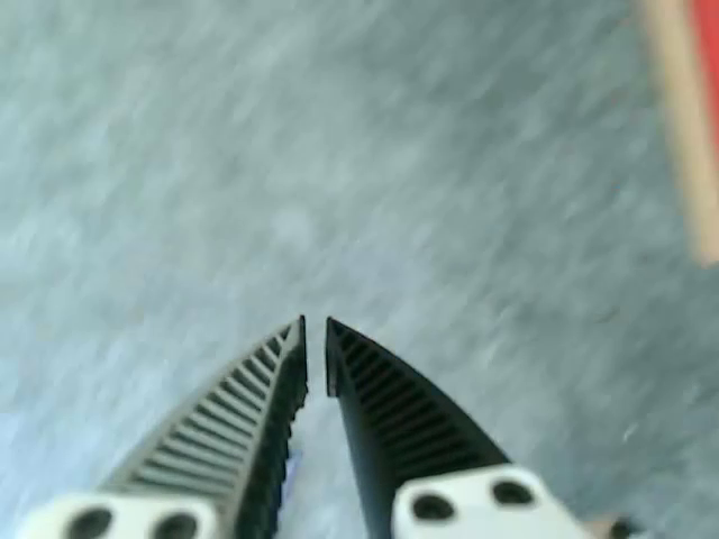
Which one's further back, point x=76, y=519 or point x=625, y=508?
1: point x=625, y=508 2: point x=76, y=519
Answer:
1: point x=625, y=508
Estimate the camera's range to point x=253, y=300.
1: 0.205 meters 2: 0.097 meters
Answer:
1: 0.205 meters
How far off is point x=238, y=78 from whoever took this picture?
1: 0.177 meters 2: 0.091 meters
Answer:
1: 0.177 meters
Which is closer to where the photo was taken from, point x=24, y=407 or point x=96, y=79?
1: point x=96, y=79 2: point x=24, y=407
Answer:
1: point x=96, y=79
